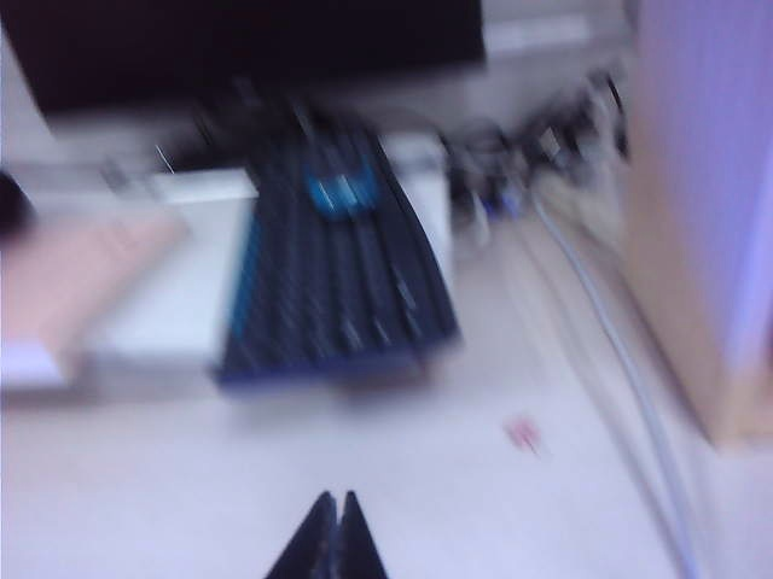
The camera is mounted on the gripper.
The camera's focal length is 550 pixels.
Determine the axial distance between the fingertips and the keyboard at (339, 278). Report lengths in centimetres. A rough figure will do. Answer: ~26 cm
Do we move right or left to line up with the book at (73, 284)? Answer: left
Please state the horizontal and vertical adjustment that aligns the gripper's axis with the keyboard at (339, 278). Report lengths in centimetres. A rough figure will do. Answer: 3 cm to the left, 11 cm down
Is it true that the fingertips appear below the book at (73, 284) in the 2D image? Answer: yes
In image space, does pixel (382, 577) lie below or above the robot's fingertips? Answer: below
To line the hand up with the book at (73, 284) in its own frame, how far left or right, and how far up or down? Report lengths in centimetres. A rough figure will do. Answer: 26 cm to the left, 15 cm down
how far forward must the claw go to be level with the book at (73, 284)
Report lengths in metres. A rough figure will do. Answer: ~0.31 m
